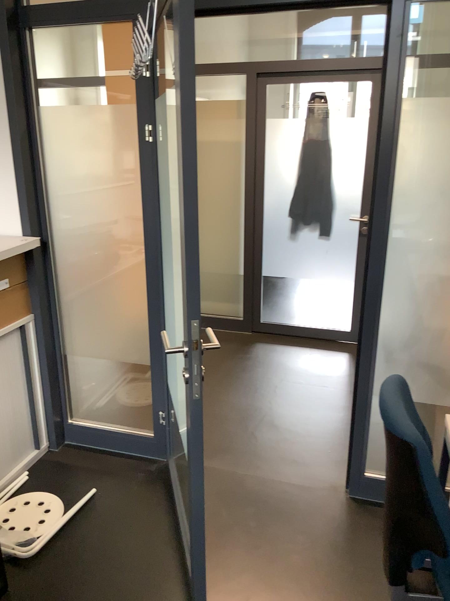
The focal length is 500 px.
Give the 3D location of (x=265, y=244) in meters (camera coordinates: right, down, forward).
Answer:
(0.33, -0.41, 4.08)

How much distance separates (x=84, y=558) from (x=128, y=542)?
0.18m

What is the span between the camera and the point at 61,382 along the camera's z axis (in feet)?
8.71

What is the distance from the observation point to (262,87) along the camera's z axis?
3768 mm

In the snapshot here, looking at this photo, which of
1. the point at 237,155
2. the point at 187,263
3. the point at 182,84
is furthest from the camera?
the point at 237,155

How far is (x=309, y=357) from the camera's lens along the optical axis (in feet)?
12.6

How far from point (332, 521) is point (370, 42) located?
301 centimetres

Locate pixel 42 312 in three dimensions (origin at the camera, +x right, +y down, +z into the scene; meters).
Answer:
(-0.91, 0.09, 2.49)

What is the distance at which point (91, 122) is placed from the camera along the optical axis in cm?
224

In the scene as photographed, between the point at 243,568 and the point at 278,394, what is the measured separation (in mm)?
1412

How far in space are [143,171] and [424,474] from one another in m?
1.65

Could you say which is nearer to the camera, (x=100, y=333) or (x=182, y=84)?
(x=182, y=84)

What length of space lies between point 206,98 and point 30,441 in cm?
290

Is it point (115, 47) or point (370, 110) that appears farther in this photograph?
point (115, 47)

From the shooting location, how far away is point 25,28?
2.17 m

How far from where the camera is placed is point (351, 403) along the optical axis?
227cm

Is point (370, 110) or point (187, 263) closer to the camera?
point (187, 263)

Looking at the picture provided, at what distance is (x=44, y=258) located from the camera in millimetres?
2447

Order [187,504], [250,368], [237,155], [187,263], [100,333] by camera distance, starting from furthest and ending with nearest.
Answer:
1. [237,155]
2. [250,368]
3. [100,333]
4. [187,504]
5. [187,263]

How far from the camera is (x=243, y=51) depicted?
3729 millimetres

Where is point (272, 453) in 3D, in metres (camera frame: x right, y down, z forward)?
(0.25, 0.85, 2.66)

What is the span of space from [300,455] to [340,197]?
80.9 inches

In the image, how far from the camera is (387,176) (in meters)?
1.91
